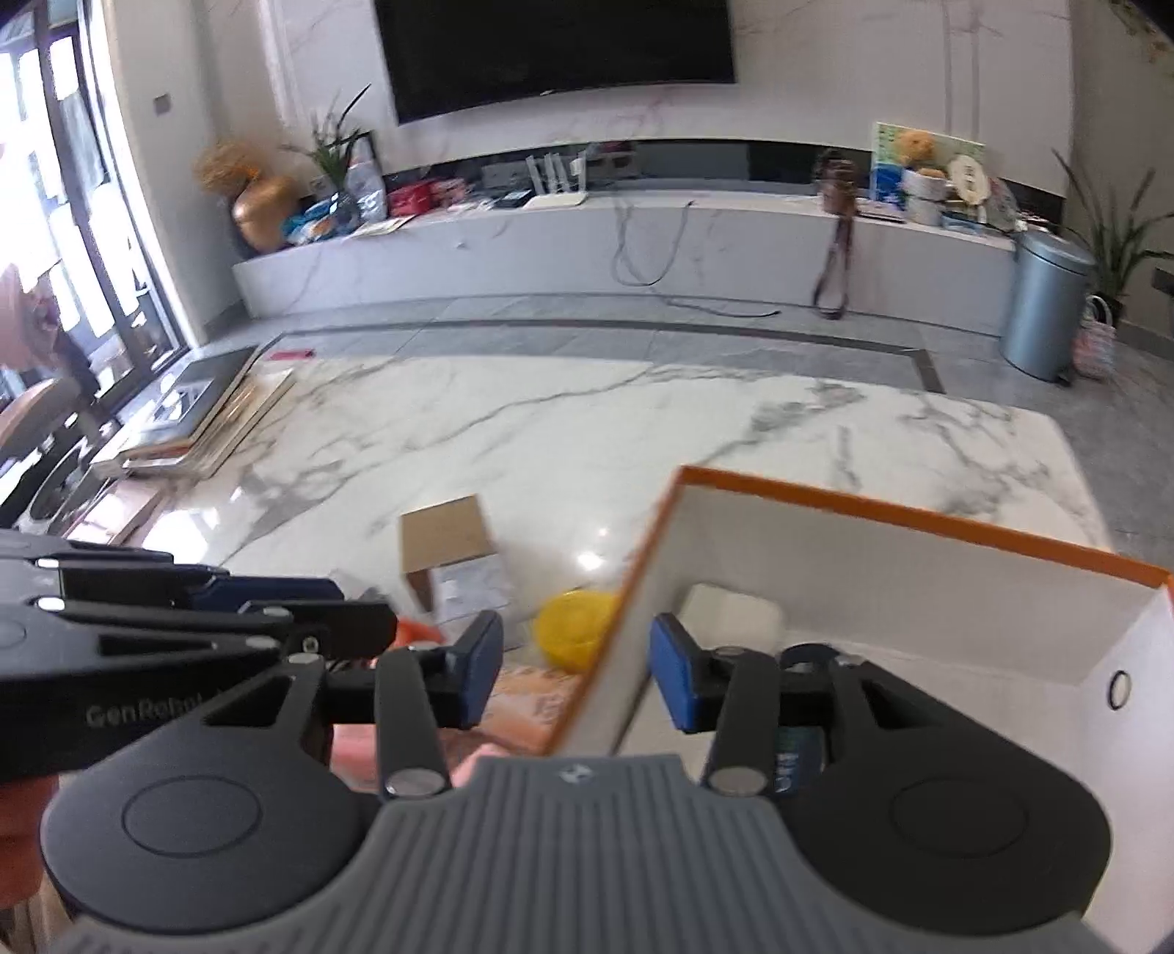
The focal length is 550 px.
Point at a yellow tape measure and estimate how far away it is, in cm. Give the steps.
Location: (571, 622)
Edge pixels: (554, 669), (585, 588)
Size in pixels = √((585 - 554)² + (669 - 588)²) = 87 px
Real size ≈ 5.4 cm
Depth = focal length · real size / size in pixels = 550 · 5.4 / 87 = 34.1 cm
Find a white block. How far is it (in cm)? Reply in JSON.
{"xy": [730, 614], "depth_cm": 29.4}
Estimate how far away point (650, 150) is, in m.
1.587
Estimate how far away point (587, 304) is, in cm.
170.8
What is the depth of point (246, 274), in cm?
216.8
